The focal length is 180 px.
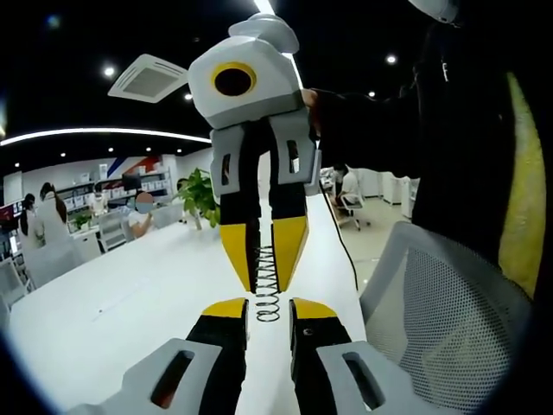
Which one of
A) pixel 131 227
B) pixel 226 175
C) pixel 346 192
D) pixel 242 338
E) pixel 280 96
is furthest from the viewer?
pixel 346 192

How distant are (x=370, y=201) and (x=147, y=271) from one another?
18.782ft

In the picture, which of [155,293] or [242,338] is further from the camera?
[155,293]

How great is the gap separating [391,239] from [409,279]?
0.089 metres

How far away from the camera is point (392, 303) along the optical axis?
8.44 inches

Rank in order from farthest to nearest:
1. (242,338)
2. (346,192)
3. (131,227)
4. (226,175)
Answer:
(346,192) → (131,227) → (226,175) → (242,338)

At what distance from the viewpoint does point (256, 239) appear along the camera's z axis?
0.418 ft

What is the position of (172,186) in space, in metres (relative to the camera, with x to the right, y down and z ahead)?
(-3.674, -1.053, 5.973)

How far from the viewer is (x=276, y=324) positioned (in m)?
0.280

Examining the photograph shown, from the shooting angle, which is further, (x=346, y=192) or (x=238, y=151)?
(x=346, y=192)

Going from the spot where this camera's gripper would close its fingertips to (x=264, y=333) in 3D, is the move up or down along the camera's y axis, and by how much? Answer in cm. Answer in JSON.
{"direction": "down", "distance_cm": 14.2}

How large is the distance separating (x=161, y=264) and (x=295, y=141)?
0.675 meters

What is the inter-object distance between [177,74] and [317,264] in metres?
2.578

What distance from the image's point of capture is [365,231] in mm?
2847

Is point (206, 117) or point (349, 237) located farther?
point (349, 237)

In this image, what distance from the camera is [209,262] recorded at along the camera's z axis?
574 millimetres

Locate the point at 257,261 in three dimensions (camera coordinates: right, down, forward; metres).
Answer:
(-0.010, 0.032, 0.123)

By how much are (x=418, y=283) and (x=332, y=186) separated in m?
3.298

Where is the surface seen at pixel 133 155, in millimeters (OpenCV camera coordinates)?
(-4658, -2008, 4593)

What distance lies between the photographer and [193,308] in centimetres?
33.6

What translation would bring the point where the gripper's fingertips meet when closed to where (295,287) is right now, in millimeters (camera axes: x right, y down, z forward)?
(51, 106, 273)

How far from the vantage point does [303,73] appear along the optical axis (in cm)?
256.6

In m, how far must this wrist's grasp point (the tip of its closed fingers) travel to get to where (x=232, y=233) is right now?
0.055

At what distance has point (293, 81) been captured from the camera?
0.101 m

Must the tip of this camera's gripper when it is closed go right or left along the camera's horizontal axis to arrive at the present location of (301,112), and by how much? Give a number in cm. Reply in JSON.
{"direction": "right", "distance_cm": 2.0}

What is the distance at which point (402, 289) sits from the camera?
0.209 m

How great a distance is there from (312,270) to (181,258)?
489mm
